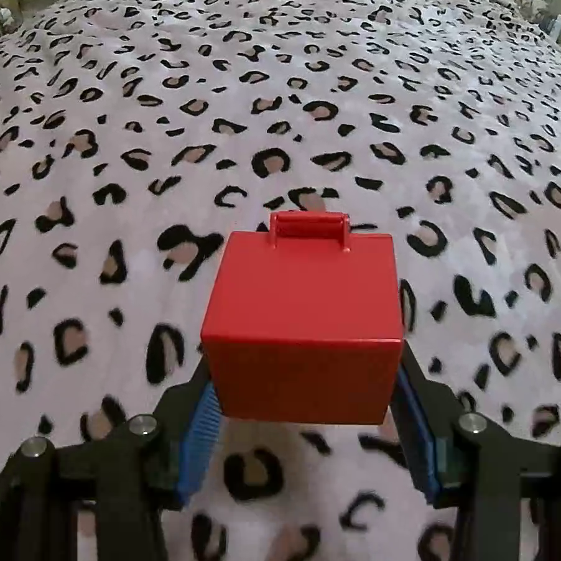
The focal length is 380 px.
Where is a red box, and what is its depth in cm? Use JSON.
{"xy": [303, 319], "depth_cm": 8.8}
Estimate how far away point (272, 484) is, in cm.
18.4
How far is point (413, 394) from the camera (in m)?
0.09
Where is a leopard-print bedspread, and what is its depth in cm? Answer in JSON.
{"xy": [19, 280], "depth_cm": 22.2}
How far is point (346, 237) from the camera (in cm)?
10.9
